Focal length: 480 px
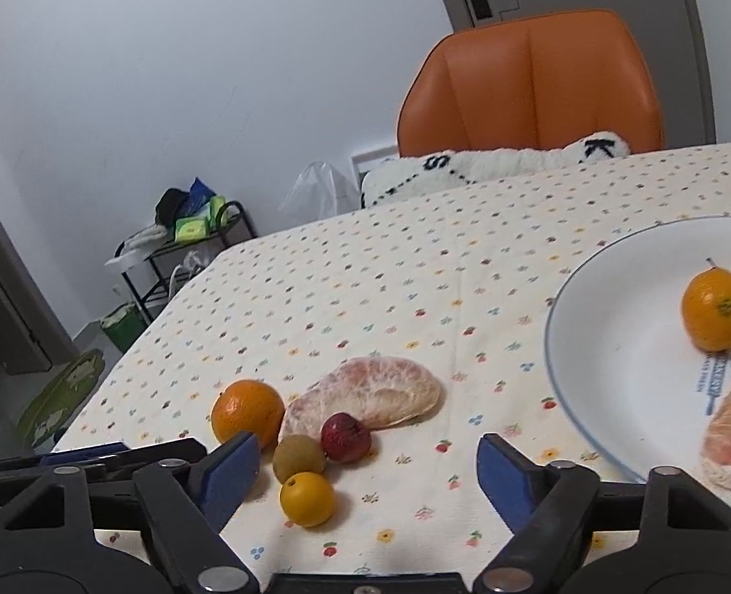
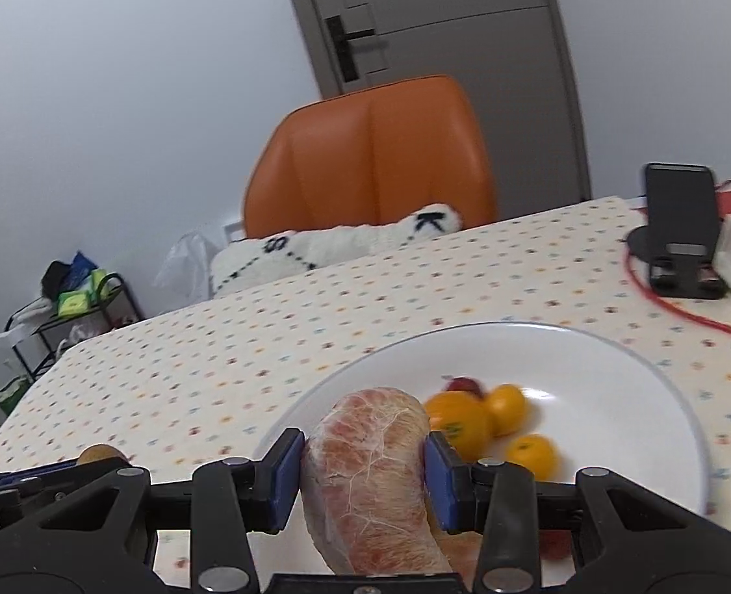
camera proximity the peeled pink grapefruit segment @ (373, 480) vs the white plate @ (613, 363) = the peeled pink grapefruit segment
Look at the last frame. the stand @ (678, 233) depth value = 0.315 m
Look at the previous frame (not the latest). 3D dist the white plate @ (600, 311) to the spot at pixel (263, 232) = 1.925 m
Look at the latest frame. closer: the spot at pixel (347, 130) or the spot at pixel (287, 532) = the spot at pixel (287, 532)
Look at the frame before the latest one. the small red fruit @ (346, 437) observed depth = 0.229 m
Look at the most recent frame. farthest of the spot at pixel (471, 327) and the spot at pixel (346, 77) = the spot at pixel (346, 77)
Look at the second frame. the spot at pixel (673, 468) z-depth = 0.161 m
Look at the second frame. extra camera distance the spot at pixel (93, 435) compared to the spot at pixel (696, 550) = 0.312 m
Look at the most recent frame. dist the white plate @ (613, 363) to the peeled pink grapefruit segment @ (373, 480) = 0.163 m
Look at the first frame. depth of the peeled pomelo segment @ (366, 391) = 0.257 m
